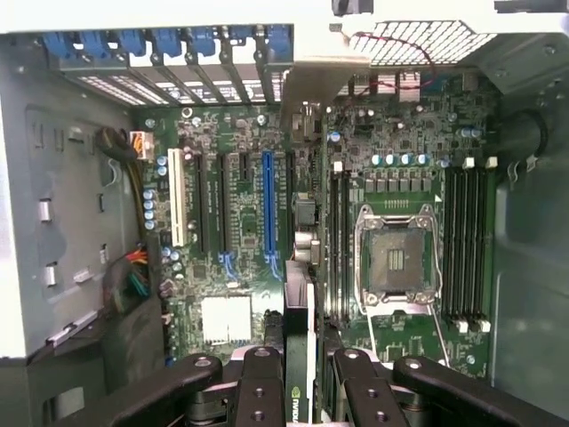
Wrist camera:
Along the camera's viewing axis, pixel (x=60, y=198) is 21.7 cm out.
From the lens, pixel (x=160, y=44) is about 19.2 cm away.
From the viewpoint of this photo, pixel (x=60, y=274) is 21.6 cm away.
